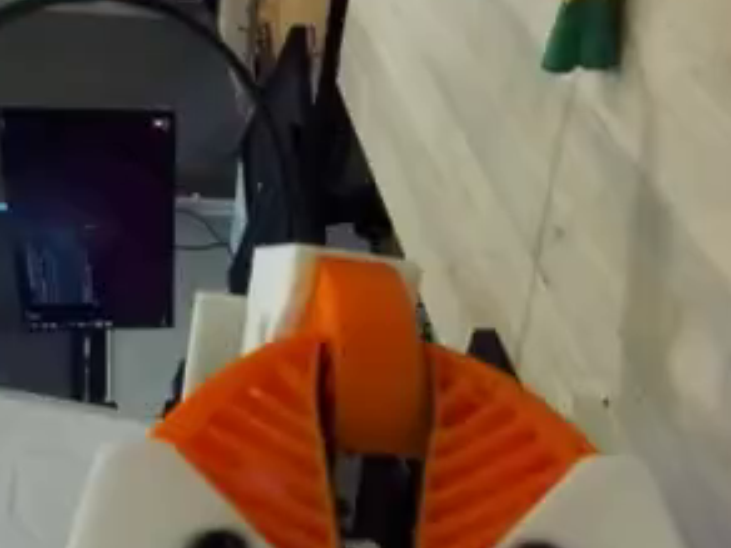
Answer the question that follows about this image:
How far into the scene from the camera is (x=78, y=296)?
85.89 inches

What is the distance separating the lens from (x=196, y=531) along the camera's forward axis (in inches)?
4.63

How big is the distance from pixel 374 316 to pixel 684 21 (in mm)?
247

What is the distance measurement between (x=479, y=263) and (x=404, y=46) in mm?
223

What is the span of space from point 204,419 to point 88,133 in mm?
1975

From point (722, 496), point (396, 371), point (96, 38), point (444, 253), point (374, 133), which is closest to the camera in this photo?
point (396, 371)

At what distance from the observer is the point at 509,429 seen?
141 mm

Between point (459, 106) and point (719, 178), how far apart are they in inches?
10.58

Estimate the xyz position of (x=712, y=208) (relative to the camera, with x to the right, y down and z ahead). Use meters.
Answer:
(0.126, -0.023, 0.336)

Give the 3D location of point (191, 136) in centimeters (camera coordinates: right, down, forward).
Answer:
(-62.5, -49.2, 331.0)

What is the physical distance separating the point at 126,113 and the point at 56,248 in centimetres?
36.5

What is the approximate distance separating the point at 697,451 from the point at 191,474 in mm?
263

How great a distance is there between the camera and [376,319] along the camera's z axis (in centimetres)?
16.4

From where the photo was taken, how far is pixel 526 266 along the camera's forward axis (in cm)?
48.5

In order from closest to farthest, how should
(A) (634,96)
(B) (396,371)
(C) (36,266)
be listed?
(B) (396,371), (A) (634,96), (C) (36,266)

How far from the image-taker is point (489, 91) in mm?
537

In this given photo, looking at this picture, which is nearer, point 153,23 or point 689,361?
point 689,361

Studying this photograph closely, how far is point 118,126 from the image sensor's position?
2.012m

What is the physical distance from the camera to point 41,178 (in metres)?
2.023

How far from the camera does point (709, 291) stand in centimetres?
33.7

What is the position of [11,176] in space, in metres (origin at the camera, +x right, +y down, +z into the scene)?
(-0.772, -0.212, 2.001)

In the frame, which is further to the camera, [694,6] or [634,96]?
[634,96]

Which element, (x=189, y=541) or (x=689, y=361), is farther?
(x=689, y=361)
